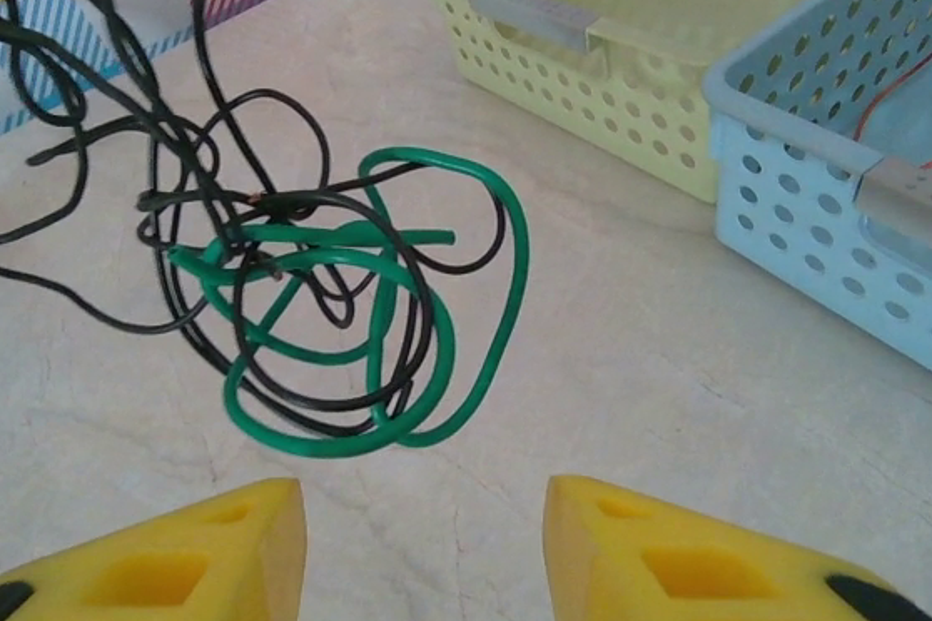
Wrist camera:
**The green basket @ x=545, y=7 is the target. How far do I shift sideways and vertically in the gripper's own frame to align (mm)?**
Right: 55 millimeters, up: 47 millimeters.

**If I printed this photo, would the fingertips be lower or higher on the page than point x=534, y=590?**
Higher.

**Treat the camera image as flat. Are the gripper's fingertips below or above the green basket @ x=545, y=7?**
Below.

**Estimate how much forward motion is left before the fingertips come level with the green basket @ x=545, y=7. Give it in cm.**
Roughly 23.8 centimeters.

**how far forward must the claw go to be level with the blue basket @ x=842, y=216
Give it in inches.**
Roughly 4.9 inches.

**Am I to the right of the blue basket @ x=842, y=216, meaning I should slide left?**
No.

